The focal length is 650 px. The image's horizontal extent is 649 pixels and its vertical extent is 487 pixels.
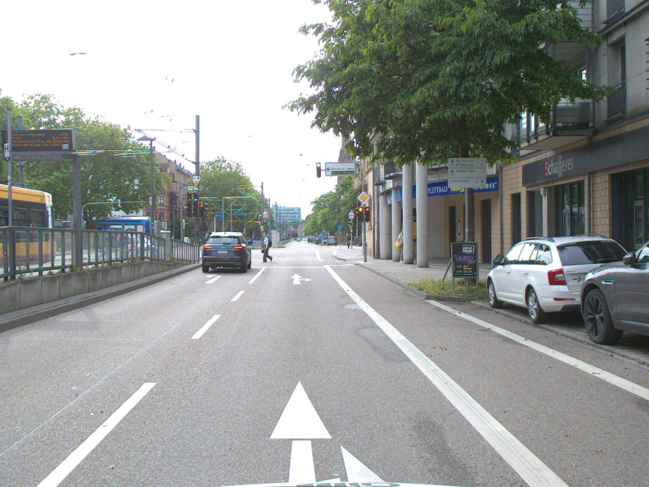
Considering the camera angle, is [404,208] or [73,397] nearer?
[73,397]

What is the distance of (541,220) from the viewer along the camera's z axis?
86.1ft

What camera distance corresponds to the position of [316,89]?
60.6 feet

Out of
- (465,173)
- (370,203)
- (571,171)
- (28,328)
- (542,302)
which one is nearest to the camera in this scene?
(28,328)

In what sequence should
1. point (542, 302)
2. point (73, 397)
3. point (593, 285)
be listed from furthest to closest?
point (542, 302), point (593, 285), point (73, 397)

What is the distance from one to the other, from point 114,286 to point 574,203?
15.5m

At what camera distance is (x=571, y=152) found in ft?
70.7

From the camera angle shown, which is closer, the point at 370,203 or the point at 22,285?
the point at 22,285

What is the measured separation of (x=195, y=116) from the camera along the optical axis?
1456 inches

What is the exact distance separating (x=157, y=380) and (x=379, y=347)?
330 cm

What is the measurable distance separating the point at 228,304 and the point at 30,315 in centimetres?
459

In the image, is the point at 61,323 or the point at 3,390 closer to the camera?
the point at 3,390

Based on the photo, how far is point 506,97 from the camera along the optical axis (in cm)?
1882

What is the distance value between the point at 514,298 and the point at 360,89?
6.02 m

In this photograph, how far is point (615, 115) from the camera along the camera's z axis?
61.9 feet

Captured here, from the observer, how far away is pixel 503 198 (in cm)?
2911

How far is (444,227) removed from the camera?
40526 mm

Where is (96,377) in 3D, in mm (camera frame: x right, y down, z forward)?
(-2454, 1376, 7024)

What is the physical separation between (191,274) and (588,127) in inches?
591

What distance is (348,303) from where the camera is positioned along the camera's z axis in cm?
1525

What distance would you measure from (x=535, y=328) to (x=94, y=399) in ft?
24.6

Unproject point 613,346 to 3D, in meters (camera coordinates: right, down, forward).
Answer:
(3.99, 1.35, 9.13)

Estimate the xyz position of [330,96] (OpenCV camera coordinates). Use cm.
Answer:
(16, -377, 1764)
